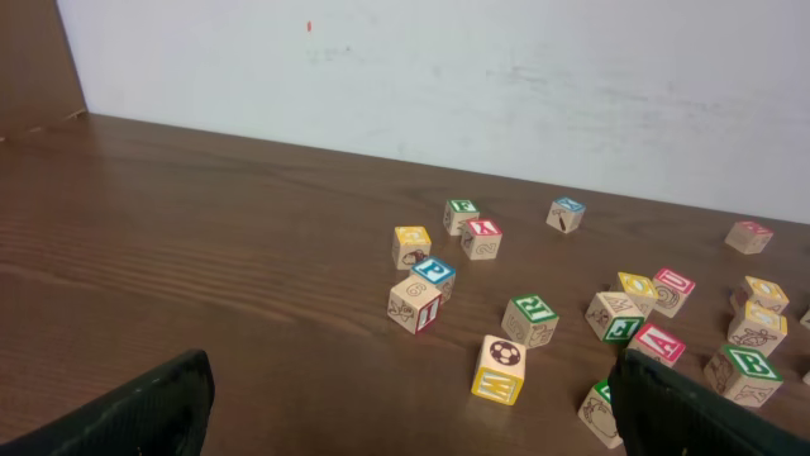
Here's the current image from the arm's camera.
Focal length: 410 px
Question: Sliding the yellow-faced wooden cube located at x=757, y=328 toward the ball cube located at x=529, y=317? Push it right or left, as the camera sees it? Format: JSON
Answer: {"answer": "left"}

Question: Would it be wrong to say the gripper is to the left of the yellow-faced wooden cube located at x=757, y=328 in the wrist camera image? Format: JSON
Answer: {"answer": "no"}

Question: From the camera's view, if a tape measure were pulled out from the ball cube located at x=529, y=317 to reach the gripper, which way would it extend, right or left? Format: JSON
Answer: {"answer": "left"}

